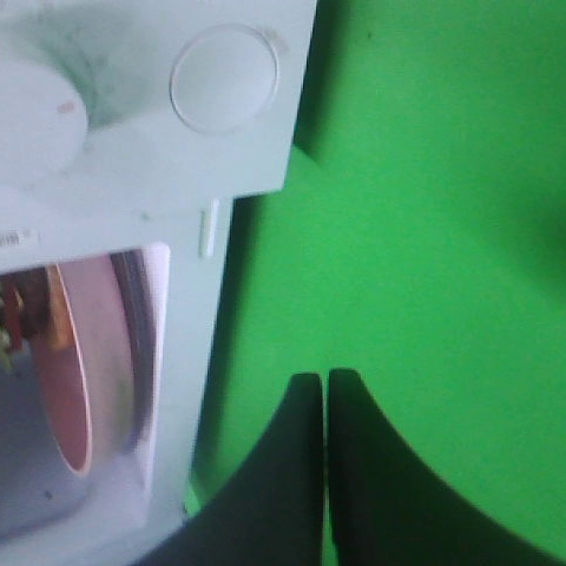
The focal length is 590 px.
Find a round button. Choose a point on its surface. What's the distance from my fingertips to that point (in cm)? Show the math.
Where the fingertips would meet: pixel (311, 415), depth ≈ 12.0 cm
Round button: pixel (224, 79), depth ≈ 17.3 cm
Ahead = object depth - fingertip depth = 17.3 - 12.0 = 5.3 cm
Right of the fingertips ≈ -2.5 cm
Down from the fingertips ≈ -8.5 cm
Straight-line distance = sqrt(ahead^2 + right^2 + down^2) = sqrt(5.3^2 + (-2.5)^2 + (-8.5)^2) = 10.3 cm
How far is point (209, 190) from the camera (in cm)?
19.8
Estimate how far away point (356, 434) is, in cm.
9.1
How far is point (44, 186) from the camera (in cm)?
17.0
